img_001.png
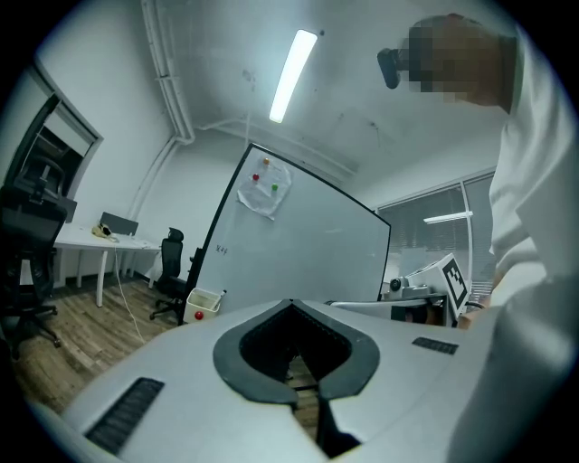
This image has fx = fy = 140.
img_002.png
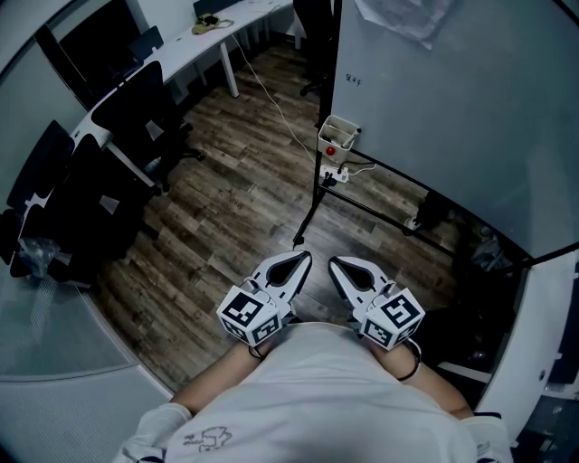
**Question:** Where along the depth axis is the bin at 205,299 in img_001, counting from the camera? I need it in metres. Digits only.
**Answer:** 0.46

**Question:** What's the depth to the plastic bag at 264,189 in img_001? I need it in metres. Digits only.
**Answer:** 0.63

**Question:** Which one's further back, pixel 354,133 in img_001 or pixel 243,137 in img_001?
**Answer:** pixel 243,137 in img_001

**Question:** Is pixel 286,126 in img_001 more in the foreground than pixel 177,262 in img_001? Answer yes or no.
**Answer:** no

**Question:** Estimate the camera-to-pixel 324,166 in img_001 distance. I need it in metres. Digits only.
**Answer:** 2.86

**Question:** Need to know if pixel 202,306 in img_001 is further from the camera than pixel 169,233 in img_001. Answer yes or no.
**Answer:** no

